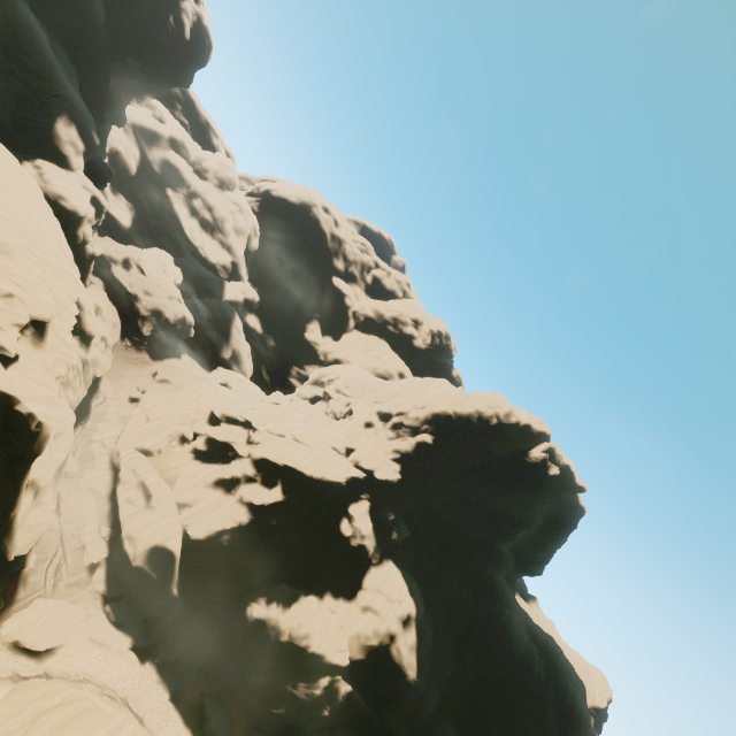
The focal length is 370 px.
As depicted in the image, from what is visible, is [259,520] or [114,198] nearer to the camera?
[259,520]

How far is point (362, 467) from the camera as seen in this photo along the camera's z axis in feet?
138

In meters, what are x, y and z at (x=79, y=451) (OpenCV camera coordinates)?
(-26.81, 7.76, 34.25)

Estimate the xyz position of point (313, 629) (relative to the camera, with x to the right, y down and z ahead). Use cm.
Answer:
(-460, 2203, 3098)

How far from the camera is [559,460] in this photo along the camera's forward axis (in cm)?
4481

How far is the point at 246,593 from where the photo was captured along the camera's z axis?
32125mm

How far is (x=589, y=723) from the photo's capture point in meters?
43.1

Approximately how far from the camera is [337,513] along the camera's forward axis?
37.8 meters

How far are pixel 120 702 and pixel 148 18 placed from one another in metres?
70.3

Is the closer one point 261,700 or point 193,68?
point 261,700

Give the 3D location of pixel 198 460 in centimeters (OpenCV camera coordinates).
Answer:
(-1812, 989, 3931)

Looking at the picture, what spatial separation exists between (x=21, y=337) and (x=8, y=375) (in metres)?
2.81

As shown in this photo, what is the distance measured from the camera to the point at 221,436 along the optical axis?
3988cm

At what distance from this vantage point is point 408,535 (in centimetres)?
4438

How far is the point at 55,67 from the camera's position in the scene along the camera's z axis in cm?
3641

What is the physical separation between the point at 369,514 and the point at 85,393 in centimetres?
3022

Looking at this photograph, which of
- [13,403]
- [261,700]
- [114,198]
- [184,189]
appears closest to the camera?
[13,403]

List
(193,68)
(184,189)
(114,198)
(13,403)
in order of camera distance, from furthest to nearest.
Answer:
1. (184,189)
2. (114,198)
3. (193,68)
4. (13,403)

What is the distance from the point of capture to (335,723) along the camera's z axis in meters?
31.3

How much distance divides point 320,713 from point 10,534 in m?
25.8

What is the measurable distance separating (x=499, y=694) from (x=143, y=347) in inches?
2481

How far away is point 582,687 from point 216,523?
52.5 metres

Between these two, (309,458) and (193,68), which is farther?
(193,68)
